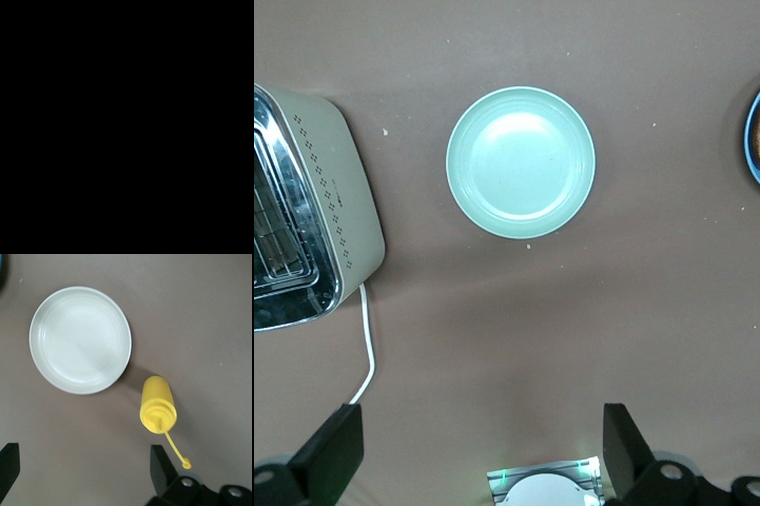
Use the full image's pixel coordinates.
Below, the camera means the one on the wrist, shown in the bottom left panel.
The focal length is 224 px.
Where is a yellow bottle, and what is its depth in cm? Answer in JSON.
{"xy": [158, 402], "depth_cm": 29.3}
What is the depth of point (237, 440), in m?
0.411
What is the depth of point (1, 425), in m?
0.526
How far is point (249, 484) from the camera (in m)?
0.425
